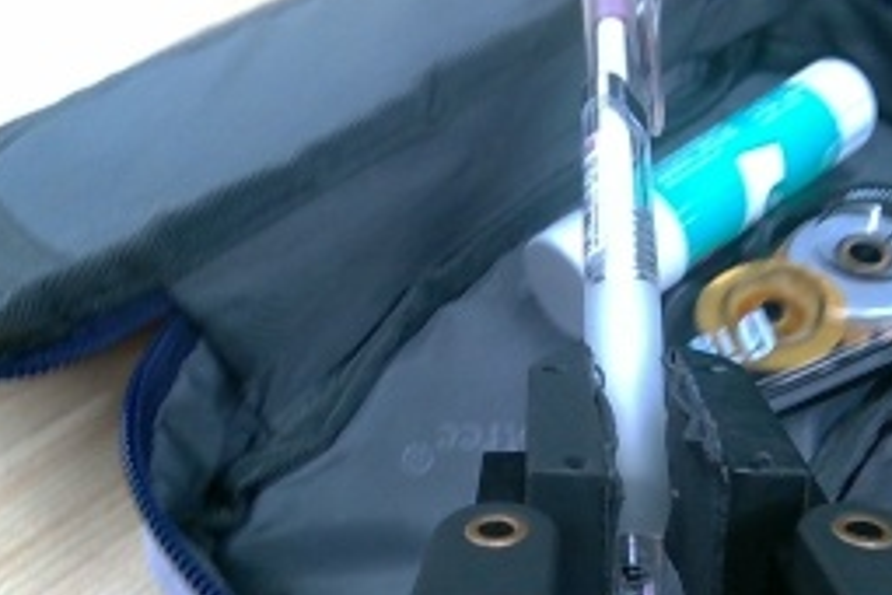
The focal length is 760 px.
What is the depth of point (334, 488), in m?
0.15
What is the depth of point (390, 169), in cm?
14.8
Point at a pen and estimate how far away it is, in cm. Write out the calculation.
Pixel: (613, 313)
Edge pixels: (585, 324), (659, 322)
Span in the image = √((659 − 585)² + (324 − 322)²) = 74 px
Real span ≈ 1.0 cm
Depth = focal length × real span ÷ span in the image = 760 × 1.0 ÷ 74 = 10.3 cm
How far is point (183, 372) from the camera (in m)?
0.13
